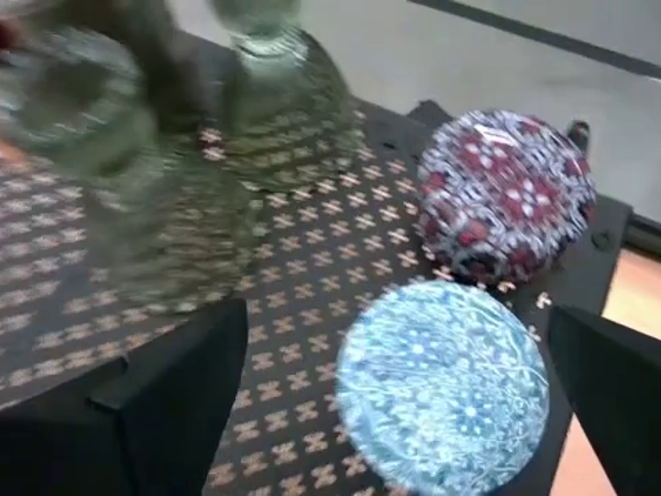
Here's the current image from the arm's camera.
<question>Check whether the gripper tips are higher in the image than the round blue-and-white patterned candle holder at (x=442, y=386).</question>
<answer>Yes.</answer>
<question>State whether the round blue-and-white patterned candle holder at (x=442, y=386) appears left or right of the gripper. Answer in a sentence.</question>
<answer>The round blue-and-white patterned candle holder at (x=442, y=386) lies to the gripper's right.</answer>
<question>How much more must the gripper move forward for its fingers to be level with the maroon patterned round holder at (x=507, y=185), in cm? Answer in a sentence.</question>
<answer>Looking down the gripper's axis, the fingertips are behind the maroon patterned round holder at (x=507, y=185) by 5.9 cm.</answer>
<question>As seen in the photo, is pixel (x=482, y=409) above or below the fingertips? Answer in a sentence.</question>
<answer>Pixel (x=482, y=409) appears below the fingertips in the photo.</answer>
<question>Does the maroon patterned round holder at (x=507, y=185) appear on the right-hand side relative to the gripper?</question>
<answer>Yes.</answer>
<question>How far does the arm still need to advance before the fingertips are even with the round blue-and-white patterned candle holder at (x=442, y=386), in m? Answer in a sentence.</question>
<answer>The approach-axis offset between the TCP and the round blue-and-white patterned candle holder at (x=442, y=386) is 0.012 m.</answer>
